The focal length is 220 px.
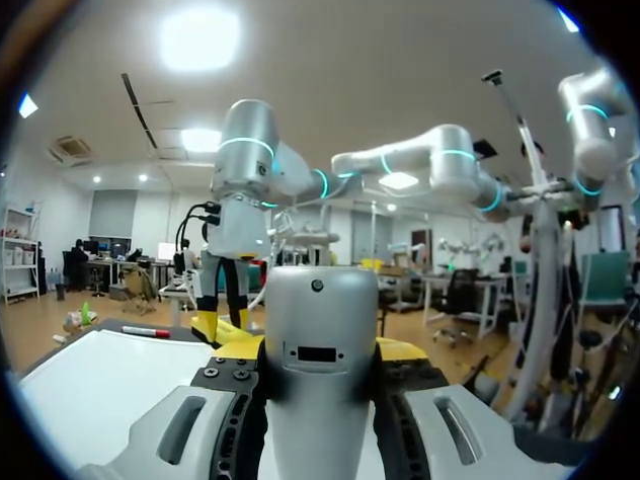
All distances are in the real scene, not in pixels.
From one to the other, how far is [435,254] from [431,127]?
10.919 ft

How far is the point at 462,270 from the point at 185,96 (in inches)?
147.42

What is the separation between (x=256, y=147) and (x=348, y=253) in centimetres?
448.7

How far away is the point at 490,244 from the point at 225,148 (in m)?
3.35

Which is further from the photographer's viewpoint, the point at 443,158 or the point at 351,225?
the point at 351,225

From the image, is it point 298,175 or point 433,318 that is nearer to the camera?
point 298,175

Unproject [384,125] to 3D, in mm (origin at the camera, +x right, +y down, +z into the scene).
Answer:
(805, -1467, 2359)

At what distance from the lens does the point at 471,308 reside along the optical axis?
206.4 centimetres

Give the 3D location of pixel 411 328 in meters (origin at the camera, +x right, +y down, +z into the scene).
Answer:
(1.307, 1.260, 2.680)

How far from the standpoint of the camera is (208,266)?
0.875 ft

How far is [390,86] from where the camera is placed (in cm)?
164.9

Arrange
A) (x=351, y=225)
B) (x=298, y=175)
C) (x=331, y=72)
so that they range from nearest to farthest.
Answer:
(x=298, y=175), (x=331, y=72), (x=351, y=225)

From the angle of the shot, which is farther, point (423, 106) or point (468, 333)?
point (468, 333)

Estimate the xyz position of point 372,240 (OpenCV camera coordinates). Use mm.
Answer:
(1197, 9, 4836)

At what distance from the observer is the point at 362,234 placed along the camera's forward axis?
482.0 cm

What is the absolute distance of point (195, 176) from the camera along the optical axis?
3.63 meters

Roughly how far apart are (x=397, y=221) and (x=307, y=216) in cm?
219.4

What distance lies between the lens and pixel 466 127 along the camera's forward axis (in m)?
1.95

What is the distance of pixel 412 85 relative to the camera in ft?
5.11

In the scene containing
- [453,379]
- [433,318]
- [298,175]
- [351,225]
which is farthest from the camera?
[351,225]

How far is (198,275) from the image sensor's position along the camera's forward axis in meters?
0.26

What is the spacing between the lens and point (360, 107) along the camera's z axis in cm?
208.2

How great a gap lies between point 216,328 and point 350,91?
232.0 centimetres
